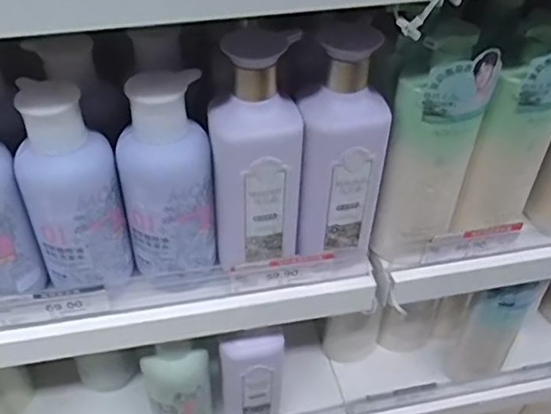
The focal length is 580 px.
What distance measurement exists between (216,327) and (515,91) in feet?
1.146

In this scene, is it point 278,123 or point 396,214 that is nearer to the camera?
point 278,123

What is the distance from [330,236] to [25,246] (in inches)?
10.76

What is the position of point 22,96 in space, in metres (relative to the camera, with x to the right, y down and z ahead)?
(-0.192, -0.084, 0.434)

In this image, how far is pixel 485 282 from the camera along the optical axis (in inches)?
23.97

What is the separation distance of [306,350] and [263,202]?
1.312 feet

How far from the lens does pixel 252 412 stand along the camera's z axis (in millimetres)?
732

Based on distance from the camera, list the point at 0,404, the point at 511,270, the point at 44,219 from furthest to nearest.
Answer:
the point at 0,404 > the point at 511,270 > the point at 44,219

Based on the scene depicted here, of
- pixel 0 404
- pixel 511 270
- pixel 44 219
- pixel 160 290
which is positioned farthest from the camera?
pixel 0 404

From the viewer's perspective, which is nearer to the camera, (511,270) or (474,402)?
(511,270)

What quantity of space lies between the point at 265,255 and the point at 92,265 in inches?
6.13

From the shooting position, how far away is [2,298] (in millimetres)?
501

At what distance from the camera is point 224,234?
1.768 ft

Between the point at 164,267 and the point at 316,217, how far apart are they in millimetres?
146

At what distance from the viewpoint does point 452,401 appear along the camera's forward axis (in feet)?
2.651

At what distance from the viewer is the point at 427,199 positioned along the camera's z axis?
1.791 ft

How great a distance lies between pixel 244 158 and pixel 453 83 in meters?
0.172

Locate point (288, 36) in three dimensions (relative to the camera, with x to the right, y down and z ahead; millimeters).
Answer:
(10, -132, 455)

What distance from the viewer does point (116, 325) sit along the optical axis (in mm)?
555

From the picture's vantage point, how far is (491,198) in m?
0.625

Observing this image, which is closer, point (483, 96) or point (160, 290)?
point (483, 96)

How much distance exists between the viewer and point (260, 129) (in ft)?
1.513

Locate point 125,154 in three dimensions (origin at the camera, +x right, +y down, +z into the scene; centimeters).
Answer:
(-12.1, -4.2, 46.8)
